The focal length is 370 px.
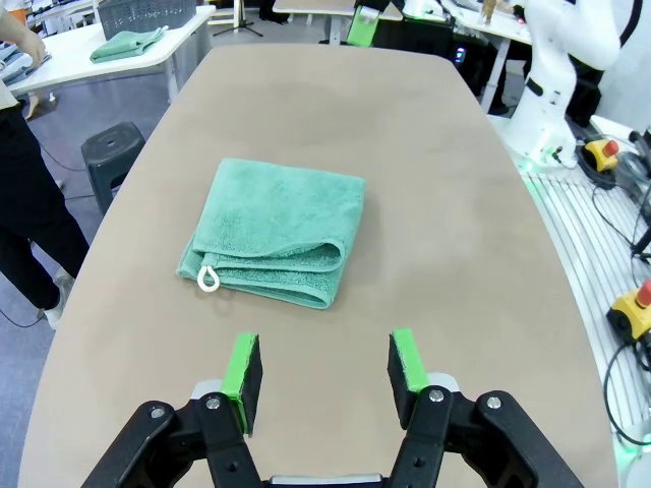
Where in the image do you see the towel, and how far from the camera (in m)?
(280, 229), 0.396 m

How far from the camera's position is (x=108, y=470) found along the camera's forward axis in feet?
0.220

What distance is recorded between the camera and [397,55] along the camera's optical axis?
801mm

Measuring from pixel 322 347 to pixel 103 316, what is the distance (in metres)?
0.233

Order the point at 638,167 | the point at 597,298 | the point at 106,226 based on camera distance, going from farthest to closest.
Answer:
1. the point at 638,167
2. the point at 597,298
3. the point at 106,226

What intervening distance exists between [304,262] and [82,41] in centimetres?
127.8

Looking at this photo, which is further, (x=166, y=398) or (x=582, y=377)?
(x=582, y=377)

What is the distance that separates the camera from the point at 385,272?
394 millimetres

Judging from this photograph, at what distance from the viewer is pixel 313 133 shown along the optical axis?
555 millimetres

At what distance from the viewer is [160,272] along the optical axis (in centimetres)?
37.8

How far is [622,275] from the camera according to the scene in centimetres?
59.2

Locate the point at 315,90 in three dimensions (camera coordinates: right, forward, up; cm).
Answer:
(-1.6, 64.8, 29.9)

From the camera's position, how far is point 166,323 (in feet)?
1.116

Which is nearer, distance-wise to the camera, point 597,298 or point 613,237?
point 597,298

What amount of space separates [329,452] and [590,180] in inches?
36.54

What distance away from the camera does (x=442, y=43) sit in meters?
1.652

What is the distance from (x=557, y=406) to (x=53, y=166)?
261.2 centimetres

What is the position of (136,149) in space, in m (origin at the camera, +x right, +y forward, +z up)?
(-0.743, 1.300, 0.400)
